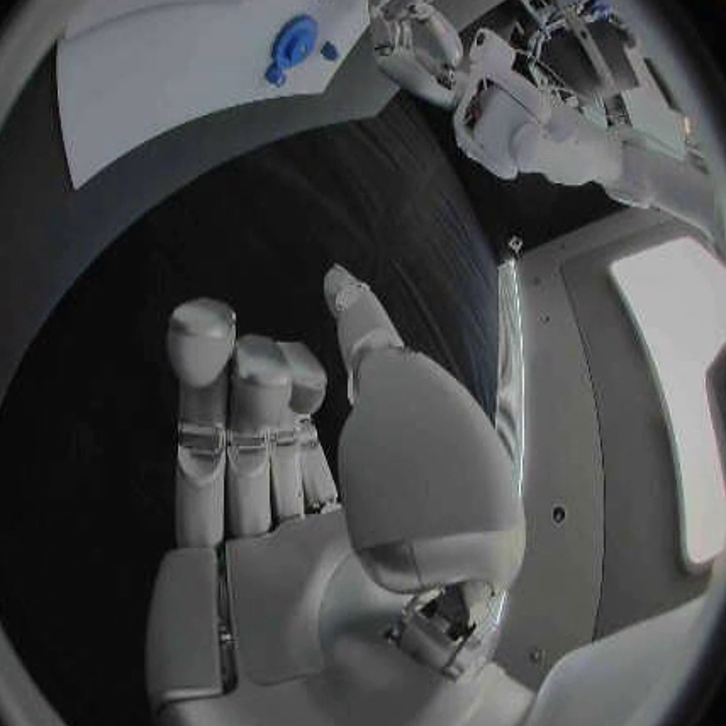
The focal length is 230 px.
the point at (x=489, y=248) depth: 2.52 metres.
measured depth of the point at (x=519, y=397): 1.58 metres.
the point at (x=460, y=358) z distance from camera: 1.33 metres.
